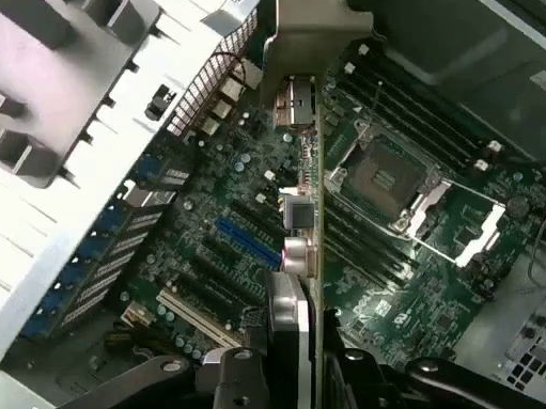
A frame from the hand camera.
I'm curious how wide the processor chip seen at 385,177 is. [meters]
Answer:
0.06 meters.
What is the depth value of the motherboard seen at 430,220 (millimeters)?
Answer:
379 millimeters.
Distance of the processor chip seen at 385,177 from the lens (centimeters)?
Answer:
38 centimeters.
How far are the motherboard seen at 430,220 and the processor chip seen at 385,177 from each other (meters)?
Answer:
0.06 meters.
